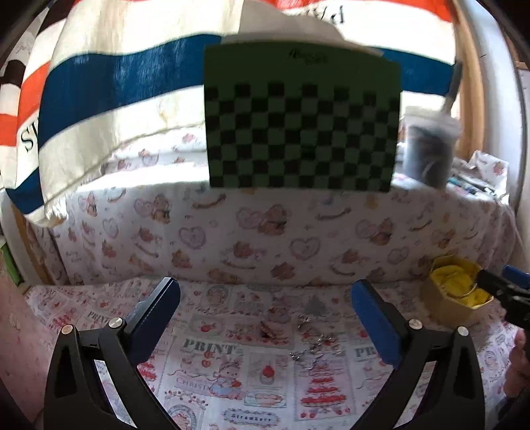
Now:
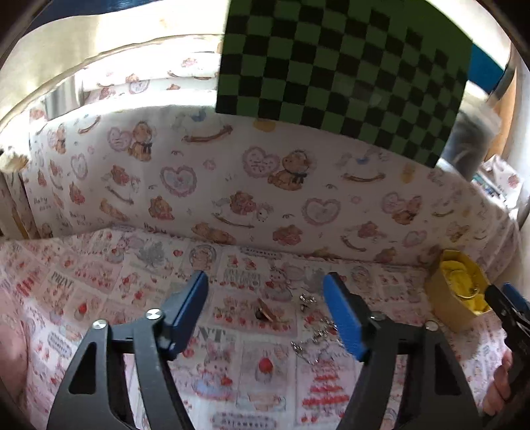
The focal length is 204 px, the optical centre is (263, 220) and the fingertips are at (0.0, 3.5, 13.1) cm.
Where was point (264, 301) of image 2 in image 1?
[266, 323]
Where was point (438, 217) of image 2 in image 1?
[416, 230]
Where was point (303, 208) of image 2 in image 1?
[290, 247]
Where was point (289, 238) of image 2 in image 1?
[285, 274]
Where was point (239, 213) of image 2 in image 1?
[241, 258]
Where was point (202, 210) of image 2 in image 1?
[213, 259]
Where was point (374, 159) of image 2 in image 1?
[338, 198]
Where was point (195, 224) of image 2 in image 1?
[209, 270]
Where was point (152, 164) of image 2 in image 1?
[171, 226]
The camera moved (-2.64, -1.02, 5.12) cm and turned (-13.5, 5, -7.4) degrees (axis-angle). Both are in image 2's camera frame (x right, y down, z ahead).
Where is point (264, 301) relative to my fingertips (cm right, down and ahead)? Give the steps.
In image 1: (266, 323)
Lens distortion: too large to triangulate
Depth by eye: about 16.8 cm
Right of the camera: about 0.1 cm
Down from the camera: about 7.0 cm
Offset = (right, down, depth) - fingertips = (0.1, 7.0, 16.8) - (0.0, 3.5, 13.1) = (0.1, 3.5, 3.7) cm
Would closing now pinch that exact spot? no
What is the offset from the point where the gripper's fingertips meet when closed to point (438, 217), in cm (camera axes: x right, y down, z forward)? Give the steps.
In image 1: (416, 230)
Lens distortion: too large to triangulate
Depth by eye: about 17.3 cm
Right of the camera: about 20.4 cm
Down from the camera: about -0.4 cm
Offset = (right, down, depth) - fingertips = (20.4, -0.4, 17.3) - (0.0, 3.5, 13.1) = (20.4, -3.9, 4.2) cm
Would closing now pinch that exact spot? no
